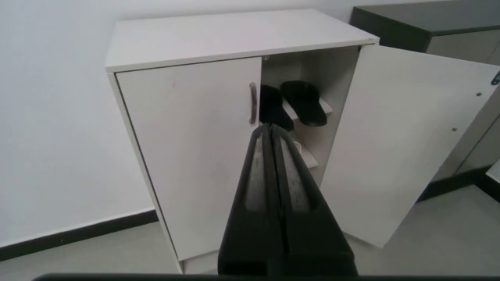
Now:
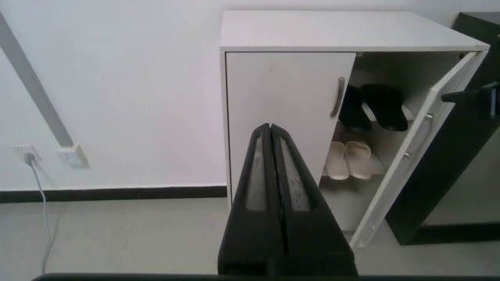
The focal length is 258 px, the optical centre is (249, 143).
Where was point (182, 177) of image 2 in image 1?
[112, 208]
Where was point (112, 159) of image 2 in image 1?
[16, 206]
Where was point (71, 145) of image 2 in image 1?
out of view
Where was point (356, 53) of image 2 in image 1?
[262, 57]
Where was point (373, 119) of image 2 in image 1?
[295, 117]
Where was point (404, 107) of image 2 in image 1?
[322, 101]
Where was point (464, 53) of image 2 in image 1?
[360, 46]
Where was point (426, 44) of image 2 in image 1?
[326, 42]
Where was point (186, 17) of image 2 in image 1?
[73, 32]
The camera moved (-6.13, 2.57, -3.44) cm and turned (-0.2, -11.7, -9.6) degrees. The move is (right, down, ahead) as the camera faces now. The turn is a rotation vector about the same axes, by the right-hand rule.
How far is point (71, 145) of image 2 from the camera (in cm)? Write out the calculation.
Same point in image 1: out of view, so can't triangulate
Depth ≈ 93.2 cm
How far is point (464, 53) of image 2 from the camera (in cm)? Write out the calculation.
Same point in image 1: (360, 46)
Lens distortion: small
Corrected for the turn = (360, 46) rotated by (0.2, 11.7, 9.6) degrees = (447, 60)
Shift in x = 447 - 464 = -17 px
Pixels from centre = 447 - 249 = 198 px
Depth = (focal length · move right - pixels from centre · move ahead) / shift = (258 · (-6.13) - 198 · (-3.44)) / (-17) = (-1581.54 - (-681.12)) / (-17) = -900.42 / (-17) = 53.0 cm
